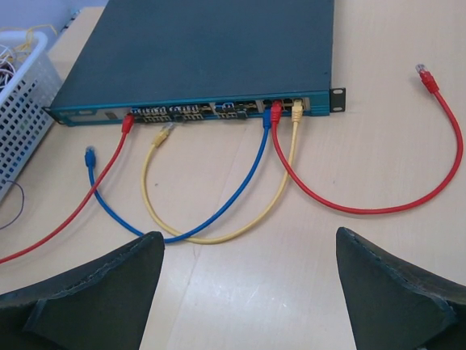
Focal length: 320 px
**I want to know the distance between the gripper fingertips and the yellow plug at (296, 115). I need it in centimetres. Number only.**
29.7

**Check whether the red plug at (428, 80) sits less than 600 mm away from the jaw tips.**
yes

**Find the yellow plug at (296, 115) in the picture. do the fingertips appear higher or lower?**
lower

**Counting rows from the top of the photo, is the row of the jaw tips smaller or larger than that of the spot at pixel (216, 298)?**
smaller

